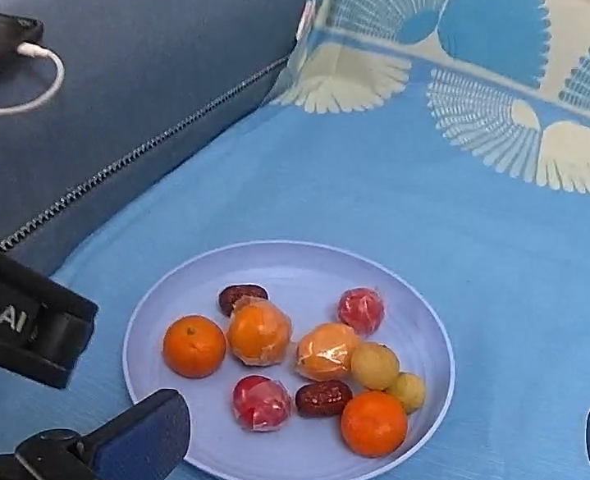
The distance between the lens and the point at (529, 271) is forty-eight centimetres.
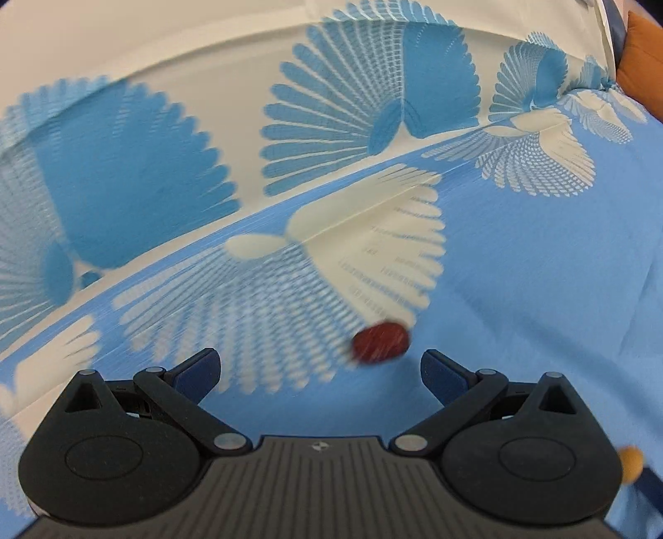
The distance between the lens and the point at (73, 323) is nineteen centimetres.
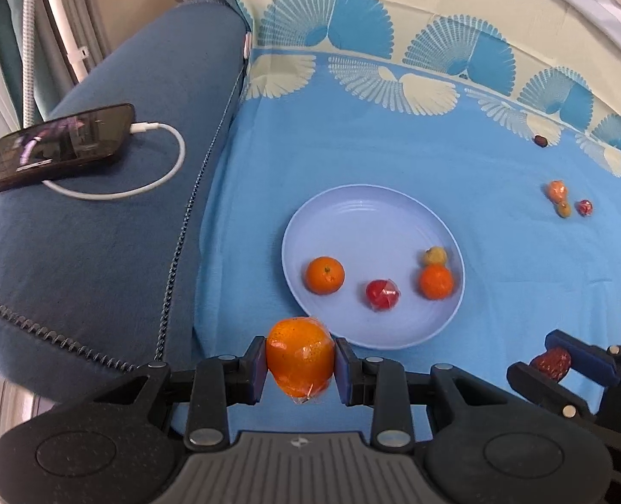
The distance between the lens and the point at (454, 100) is fifty-six centimetres.
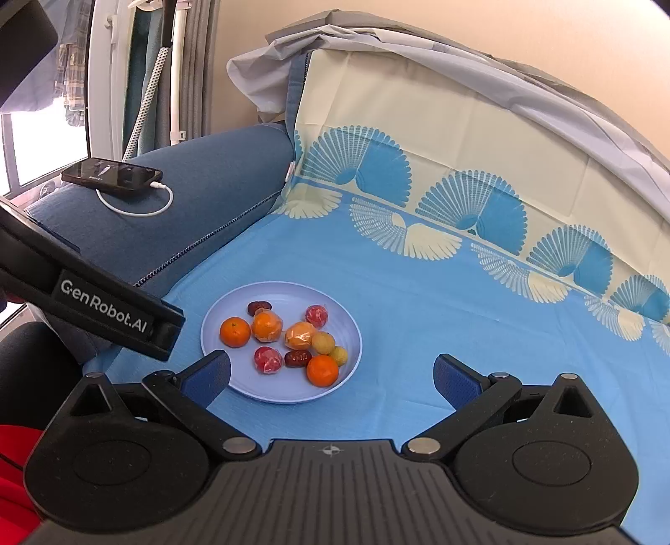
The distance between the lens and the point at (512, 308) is fifty-three centimetres.
